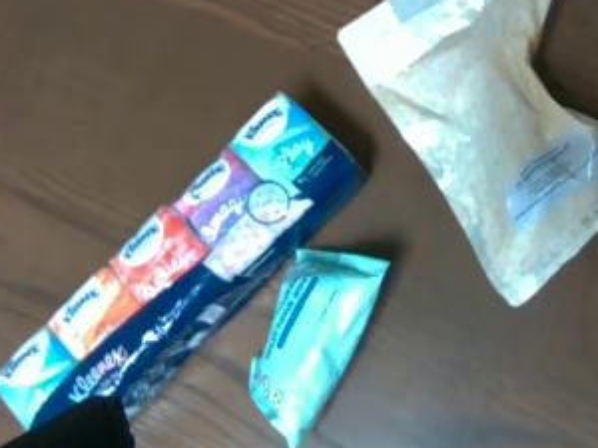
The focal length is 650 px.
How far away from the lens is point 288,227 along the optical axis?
16.39 inches

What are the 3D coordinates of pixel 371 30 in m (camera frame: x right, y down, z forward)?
(0.052, -0.137, 0.452)

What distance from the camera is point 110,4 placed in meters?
0.554

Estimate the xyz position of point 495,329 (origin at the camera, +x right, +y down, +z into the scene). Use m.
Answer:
(0.129, 0.070, 0.414)

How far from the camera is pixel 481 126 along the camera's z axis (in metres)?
0.416

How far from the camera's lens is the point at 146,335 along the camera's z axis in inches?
16.58

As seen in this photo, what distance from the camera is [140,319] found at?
1.385 feet

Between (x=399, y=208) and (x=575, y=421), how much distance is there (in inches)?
7.10

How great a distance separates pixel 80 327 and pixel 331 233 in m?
0.171

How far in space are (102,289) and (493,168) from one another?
0.858 feet

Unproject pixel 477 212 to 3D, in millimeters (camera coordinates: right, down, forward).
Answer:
(120, -8, 424)

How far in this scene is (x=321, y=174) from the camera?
414mm

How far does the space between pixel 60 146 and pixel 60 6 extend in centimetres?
12.4

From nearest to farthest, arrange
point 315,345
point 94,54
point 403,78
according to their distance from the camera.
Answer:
point 315,345 → point 403,78 → point 94,54

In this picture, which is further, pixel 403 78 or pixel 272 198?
pixel 403 78

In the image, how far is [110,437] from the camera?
0.320 ft

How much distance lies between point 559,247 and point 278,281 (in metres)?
0.192

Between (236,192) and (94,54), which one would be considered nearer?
(236,192)

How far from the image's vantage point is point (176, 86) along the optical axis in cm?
52.0

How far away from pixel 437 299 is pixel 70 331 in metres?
0.236

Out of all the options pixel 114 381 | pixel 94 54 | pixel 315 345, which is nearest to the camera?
pixel 315 345

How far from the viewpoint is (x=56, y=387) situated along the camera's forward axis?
1.417 ft
